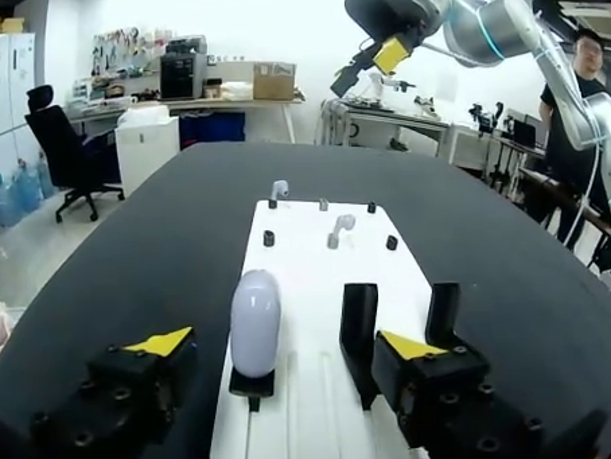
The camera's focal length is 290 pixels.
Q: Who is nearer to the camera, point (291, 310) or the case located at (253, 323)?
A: The case located at (253, 323) is closer to the camera.
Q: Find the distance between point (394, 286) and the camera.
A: Roughly 22.6 centimetres.
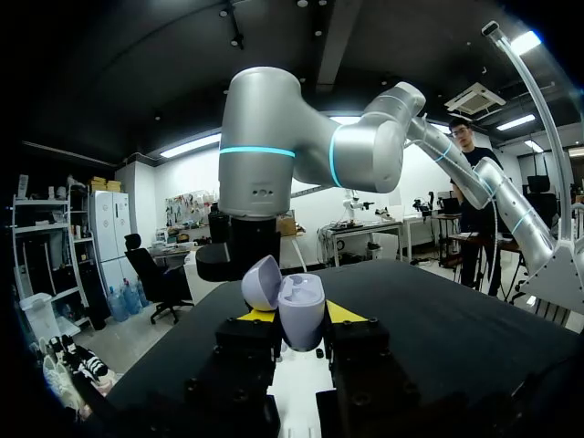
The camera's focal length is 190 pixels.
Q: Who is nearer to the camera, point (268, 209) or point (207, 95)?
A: Point (268, 209) is closer to the camera.
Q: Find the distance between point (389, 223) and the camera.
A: Roughly 228.6 centimetres.
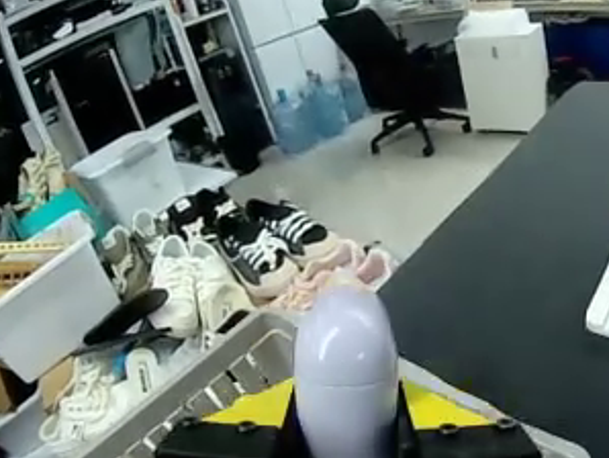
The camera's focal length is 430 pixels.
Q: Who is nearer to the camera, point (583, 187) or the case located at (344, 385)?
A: The case located at (344, 385) is closer to the camera.
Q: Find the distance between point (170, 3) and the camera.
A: Roughly 263.1 centimetres.
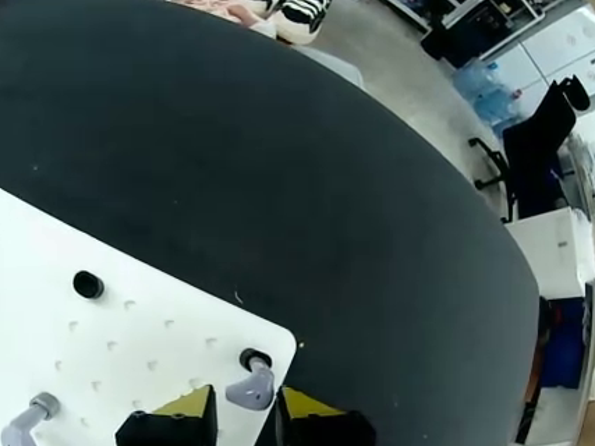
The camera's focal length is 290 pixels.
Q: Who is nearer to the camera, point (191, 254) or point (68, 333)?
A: Point (68, 333) is closer to the camera.
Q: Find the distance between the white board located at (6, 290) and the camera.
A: Roughly 8.1 centimetres.
